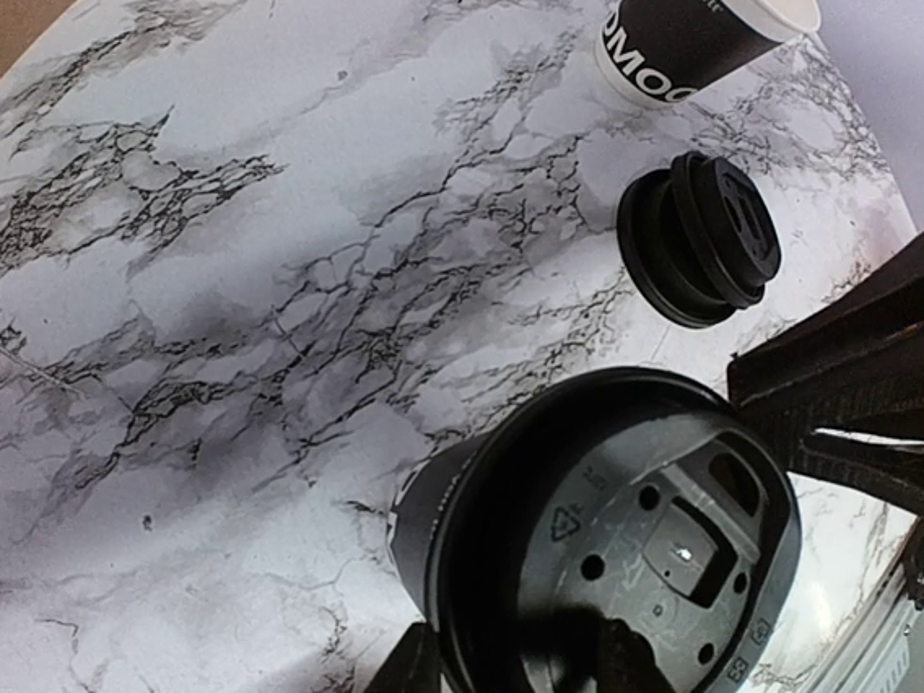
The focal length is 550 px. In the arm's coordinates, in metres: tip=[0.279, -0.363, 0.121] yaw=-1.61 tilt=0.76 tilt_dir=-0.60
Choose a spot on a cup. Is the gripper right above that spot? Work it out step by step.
Cup: pixel (695, 18)
Where the gripper would land: (517, 644)
Error right in the picture ≈ 0.116 m
Error up in the picture ≈ 0.235 m
Picture right, in the arm's axes = (cos(yaw), sin(yaw)) = (cos(-1.61), sin(-1.61)) = (-0.039, -0.999)
Picture up, in the arm's axes = (-sin(yaw), cos(yaw)) = (0.999, -0.039)
Move = error right · picture right + error up · picture up = 0.116 · (-0.039, -0.999) + 0.235 · (0.999, -0.039) = (0.230, -0.125) m
Target = tip + move = (0.279, -0.363) + (0.230, -0.125) = (0.509, -0.488) m
Length of the move = √(0.230² + (-0.125)²) = 0.262 m
Lined up (within 0.02 m)? 0.262 ≥ 0.02, so no
